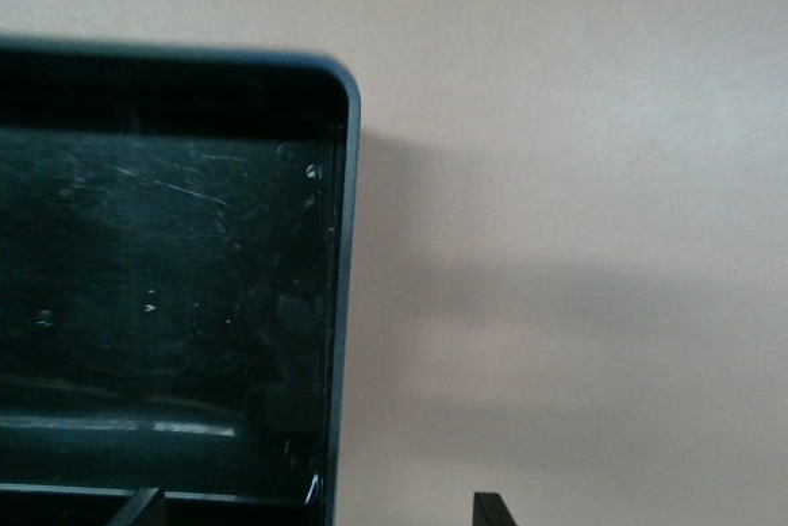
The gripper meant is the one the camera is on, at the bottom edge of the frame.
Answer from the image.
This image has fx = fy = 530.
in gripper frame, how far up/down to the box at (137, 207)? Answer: Move the gripper 10.1 centimetres up.
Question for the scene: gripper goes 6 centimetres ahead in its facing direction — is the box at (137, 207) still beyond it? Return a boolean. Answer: true
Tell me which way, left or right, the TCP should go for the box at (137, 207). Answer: Left, judging by the image.
